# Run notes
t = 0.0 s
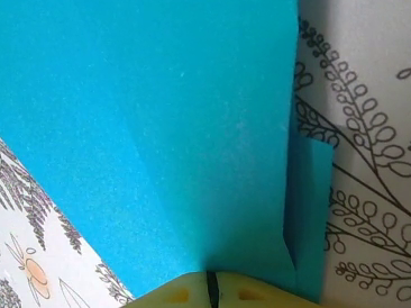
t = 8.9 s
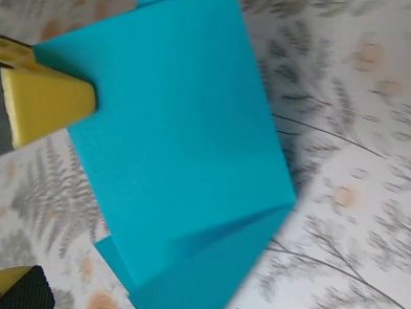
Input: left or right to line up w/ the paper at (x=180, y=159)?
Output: left
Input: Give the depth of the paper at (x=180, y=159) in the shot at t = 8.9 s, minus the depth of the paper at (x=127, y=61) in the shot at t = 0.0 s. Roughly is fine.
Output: 5 inches
